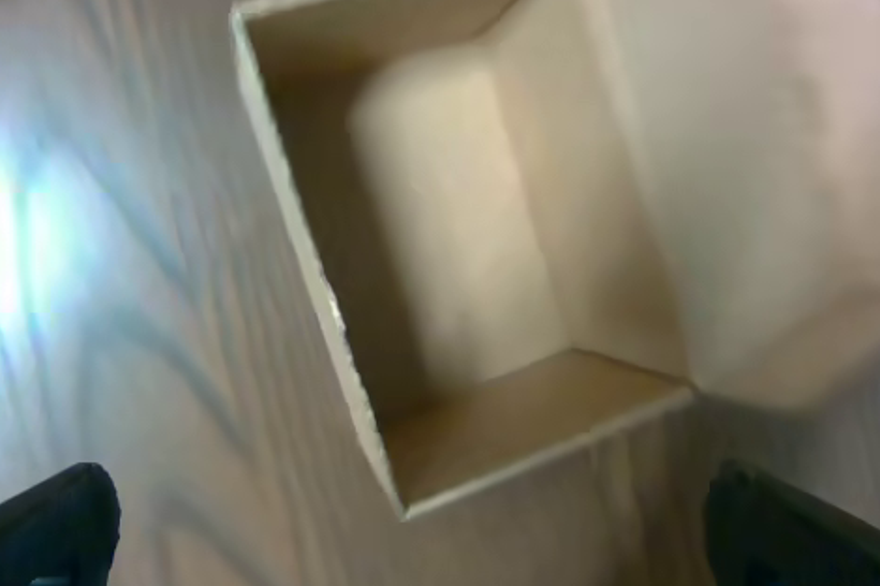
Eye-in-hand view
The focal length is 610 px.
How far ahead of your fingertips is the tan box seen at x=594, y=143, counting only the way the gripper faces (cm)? 19.3
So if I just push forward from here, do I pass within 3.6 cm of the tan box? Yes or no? No
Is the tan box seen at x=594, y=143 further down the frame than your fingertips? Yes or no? No
